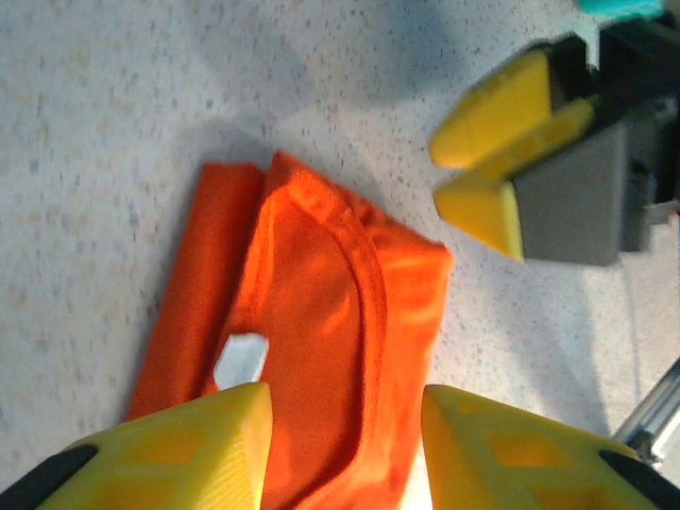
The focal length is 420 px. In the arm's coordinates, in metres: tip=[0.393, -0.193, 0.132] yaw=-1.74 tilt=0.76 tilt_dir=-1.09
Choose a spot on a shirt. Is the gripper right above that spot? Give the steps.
Shirt: pixel (319, 308)
Going straight down, the gripper lands at: (204, 327)
Offset right in the picture: about 0.051 m
Offset up in the picture: about 0.005 m
Picture right, in the arm's axes = (cos(yaw), sin(yaw)) = (cos(-1.74), sin(-1.74)) = (-0.168, -0.986)
Picture up, in the arm's axes = (-sin(yaw), cos(yaw)) = (0.986, -0.168)
Move = offset right * picture right + offset up * picture up = 0.051 * (-0.168, -0.986) + 0.005 * (0.986, -0.168) = (-0.004, -0.051) m
New position = tip + move = (0.393, -0.193) + (-0.004, -0.051) = (0.389, -0.244) m
Distance to move = sqrt((-0.004)^2 + (-0.051)^2) = 0.051 m
Lined up (within 0.02 m)? 0.051 >= 0.02, so no
